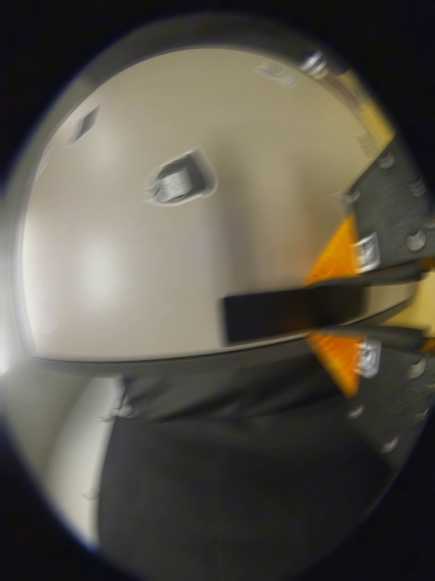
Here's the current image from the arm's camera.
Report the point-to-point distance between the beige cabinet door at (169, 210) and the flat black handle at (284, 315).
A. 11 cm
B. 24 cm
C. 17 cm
A
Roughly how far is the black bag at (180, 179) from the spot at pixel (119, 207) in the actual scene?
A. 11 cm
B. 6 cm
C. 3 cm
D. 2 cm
B
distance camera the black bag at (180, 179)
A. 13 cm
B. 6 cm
A
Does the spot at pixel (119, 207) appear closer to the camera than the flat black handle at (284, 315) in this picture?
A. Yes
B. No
B
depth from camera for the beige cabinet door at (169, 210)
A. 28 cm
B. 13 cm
B
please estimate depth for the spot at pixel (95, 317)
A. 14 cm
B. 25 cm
A
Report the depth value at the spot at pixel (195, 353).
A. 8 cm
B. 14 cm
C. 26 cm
B
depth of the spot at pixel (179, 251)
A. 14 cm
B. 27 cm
A
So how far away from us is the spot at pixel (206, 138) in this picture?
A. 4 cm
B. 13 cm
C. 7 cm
B
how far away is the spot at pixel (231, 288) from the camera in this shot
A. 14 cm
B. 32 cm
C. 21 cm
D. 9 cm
A
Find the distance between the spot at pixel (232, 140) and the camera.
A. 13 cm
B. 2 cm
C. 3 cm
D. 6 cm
A
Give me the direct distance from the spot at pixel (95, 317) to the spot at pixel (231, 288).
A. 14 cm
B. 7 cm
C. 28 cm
A
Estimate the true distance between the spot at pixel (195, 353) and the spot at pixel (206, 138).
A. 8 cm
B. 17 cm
B
